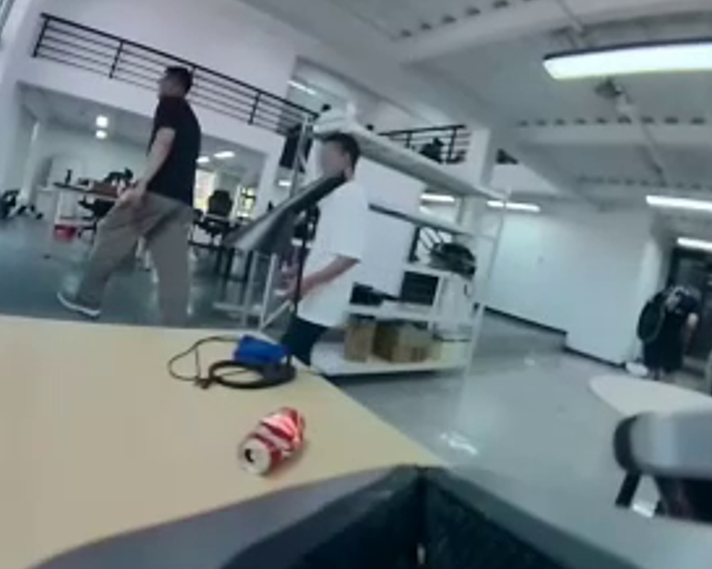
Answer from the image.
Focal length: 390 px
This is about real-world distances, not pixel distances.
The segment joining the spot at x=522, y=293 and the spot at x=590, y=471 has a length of 3.67 metres.
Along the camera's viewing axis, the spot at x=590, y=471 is 2.20 metres out.
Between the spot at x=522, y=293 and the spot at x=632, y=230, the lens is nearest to the spot at x=632, y=230.
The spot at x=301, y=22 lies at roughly 2.59 metres from the camera.
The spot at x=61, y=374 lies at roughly 0.68 metres from the camera.
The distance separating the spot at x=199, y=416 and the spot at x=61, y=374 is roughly 0.29 metres.
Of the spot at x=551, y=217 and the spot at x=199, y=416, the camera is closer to the spot at x=199, y=416.
